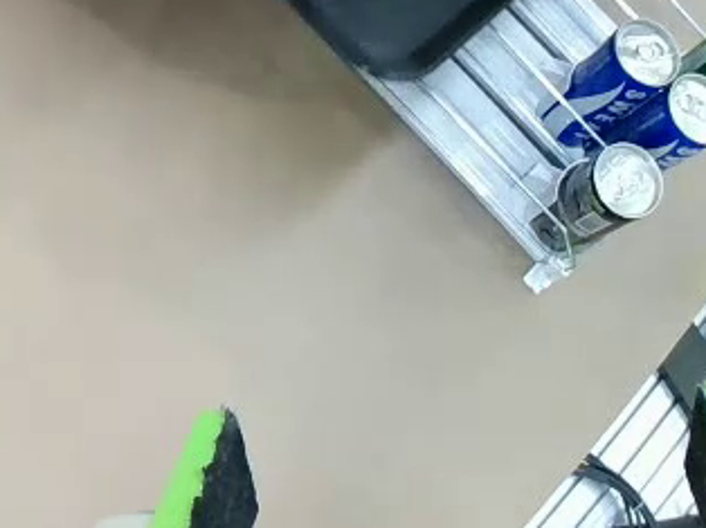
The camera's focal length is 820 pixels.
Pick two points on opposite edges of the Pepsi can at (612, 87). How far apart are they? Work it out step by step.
Physical size ~ 5.0 cm
Opposite edges: (587, 58), (633, 110)
Apparent size = sqrt((633 - 587)**2 + (110 - 58)**2) = 69 px
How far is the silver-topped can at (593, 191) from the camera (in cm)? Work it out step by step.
Physical size ~ 5.2 cm
Opposite edges: (580, 160), (610, 231)
Apparent size = sqrt((610 - 580)**2 + (231 - 160)**2) = 77 px
Distance = focal length * physical size / apparent size = 820 * 5.2 / 77 = 55.4 cm
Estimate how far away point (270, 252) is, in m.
0.581
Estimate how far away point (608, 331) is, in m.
0.631
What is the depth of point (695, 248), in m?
0.673
